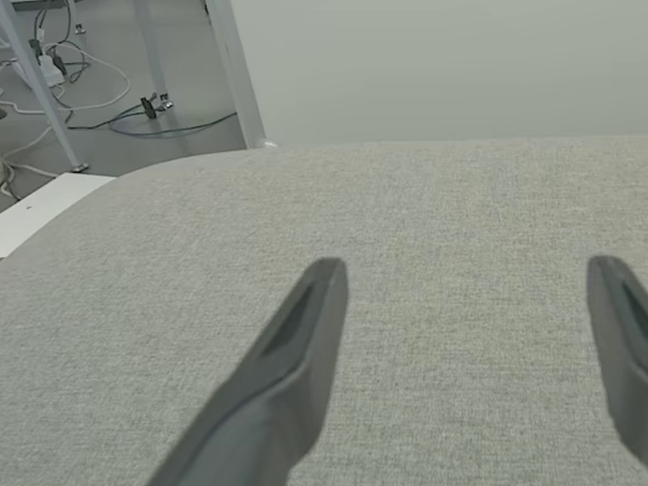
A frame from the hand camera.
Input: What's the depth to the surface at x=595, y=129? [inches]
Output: 24.7
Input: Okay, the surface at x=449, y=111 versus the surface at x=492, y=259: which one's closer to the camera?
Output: surface at x=492, y=259
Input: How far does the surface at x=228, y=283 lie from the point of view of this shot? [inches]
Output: 13.2
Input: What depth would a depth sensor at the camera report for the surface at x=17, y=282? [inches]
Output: 15.9
